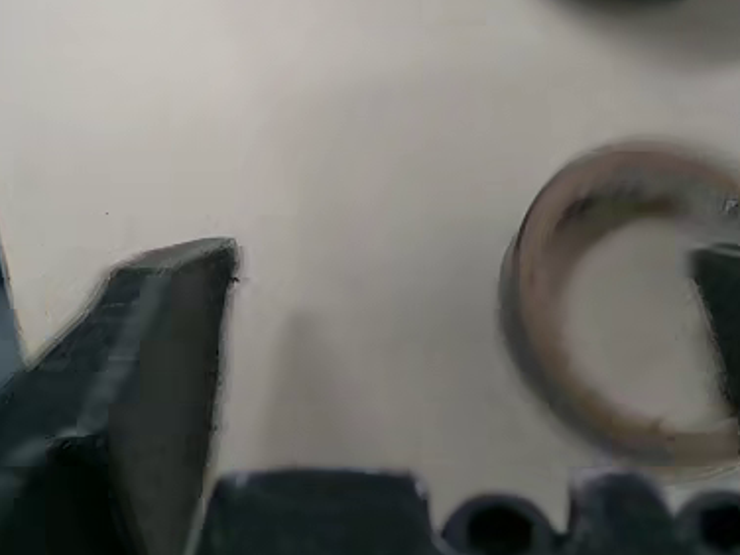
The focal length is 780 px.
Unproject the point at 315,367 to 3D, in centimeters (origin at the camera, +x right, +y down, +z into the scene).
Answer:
(-0.8, 1.4, 12.6)

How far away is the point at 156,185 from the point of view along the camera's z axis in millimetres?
137

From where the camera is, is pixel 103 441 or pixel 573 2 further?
pixel 573 2

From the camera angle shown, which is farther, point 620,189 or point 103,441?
point 620,189

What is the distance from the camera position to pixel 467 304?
12.7 centimetres

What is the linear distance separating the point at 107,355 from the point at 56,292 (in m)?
0.07

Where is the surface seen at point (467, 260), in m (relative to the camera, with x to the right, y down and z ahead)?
(0.016, -0.003, 0.129)

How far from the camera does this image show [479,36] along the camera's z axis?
0.14 meters

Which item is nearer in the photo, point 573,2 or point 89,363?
point 89,363

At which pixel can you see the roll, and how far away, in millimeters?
[640,294], 124 millimeters

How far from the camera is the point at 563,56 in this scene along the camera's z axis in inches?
5.50

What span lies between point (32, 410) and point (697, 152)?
4.42 inches

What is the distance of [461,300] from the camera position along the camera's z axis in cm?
12.8

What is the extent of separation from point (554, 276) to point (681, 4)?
6.0cm

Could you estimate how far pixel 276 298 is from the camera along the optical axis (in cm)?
13.0

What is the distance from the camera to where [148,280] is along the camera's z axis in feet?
0.27

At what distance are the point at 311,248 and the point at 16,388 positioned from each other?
0.229 feet

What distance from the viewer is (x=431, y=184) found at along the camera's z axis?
0.439 feet
